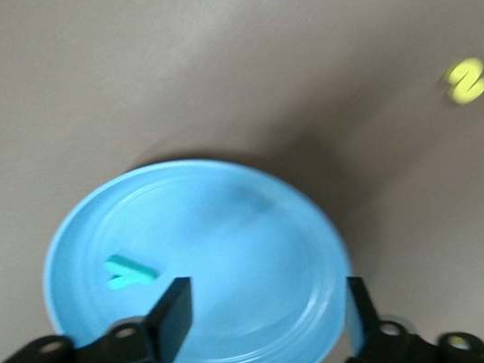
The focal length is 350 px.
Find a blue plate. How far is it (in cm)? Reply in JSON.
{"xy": [263, 257], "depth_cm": 24.3}
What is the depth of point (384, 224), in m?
0.250
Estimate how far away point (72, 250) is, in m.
0.222
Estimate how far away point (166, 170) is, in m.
0.204
